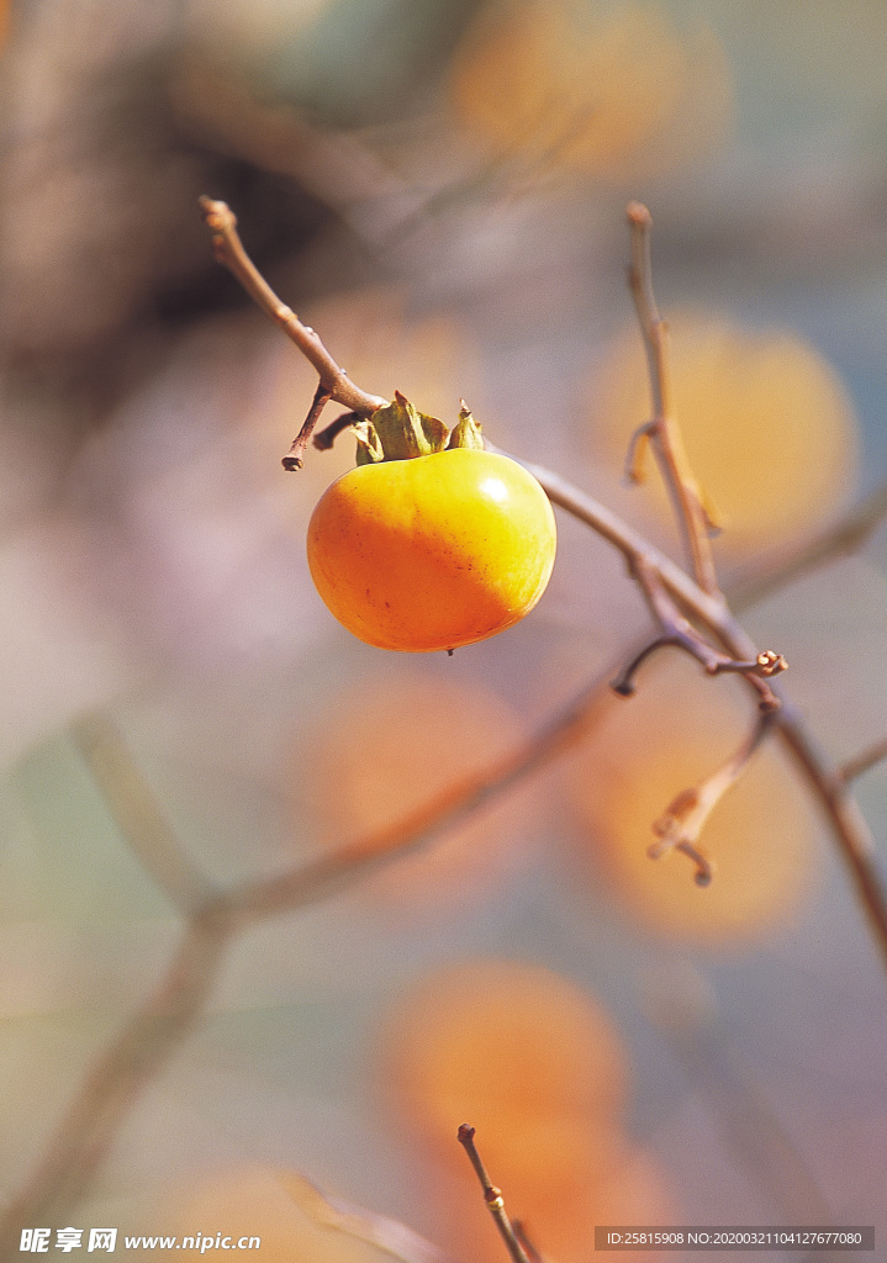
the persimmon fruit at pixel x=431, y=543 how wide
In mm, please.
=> 57
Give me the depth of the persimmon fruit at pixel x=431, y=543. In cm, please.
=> 23
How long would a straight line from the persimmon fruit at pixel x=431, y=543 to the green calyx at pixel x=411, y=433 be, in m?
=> 0.04
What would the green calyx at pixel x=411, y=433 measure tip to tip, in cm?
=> 3
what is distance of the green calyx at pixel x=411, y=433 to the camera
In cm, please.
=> 25
